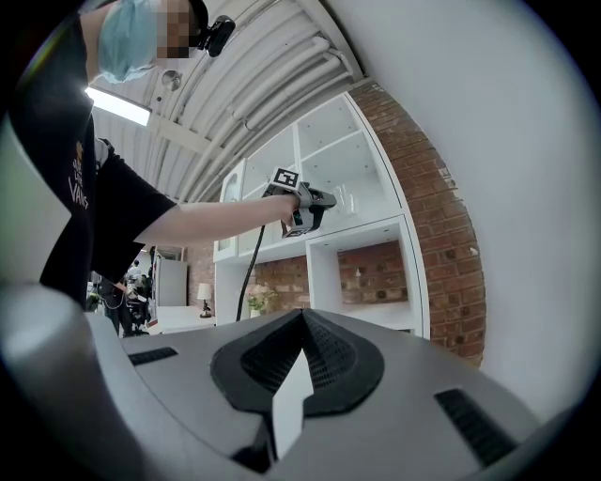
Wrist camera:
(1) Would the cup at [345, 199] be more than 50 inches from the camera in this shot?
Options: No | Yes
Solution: No
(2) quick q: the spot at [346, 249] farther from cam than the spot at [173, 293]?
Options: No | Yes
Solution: No
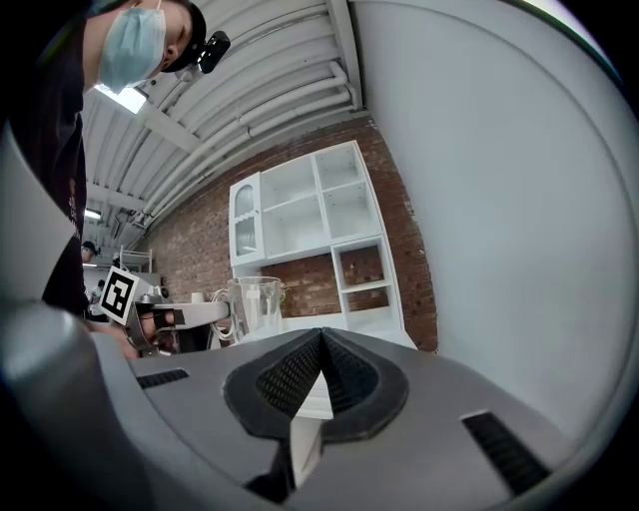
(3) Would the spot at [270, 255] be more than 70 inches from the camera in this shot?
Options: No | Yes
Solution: No
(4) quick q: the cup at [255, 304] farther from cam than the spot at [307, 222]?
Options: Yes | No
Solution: No
